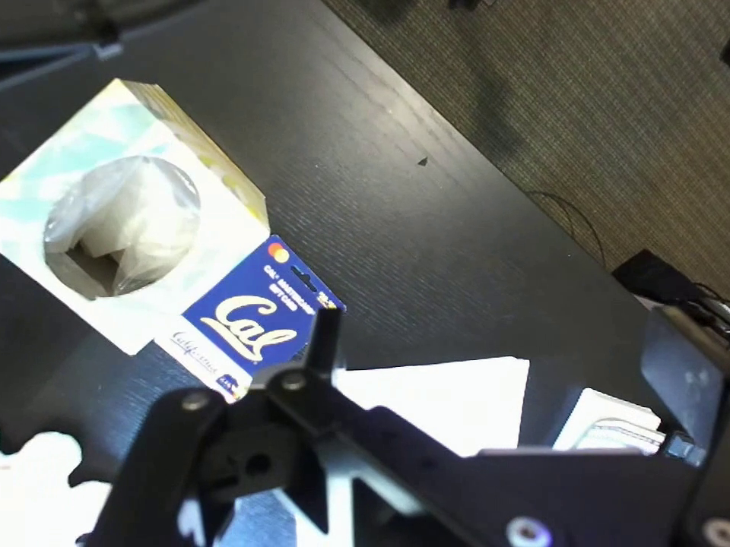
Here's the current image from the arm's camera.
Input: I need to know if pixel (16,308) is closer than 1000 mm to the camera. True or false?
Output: True
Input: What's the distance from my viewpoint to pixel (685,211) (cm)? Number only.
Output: 140.1
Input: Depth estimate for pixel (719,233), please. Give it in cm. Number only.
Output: 144.2
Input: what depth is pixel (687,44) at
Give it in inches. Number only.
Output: 49.8
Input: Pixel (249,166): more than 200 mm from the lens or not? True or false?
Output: True
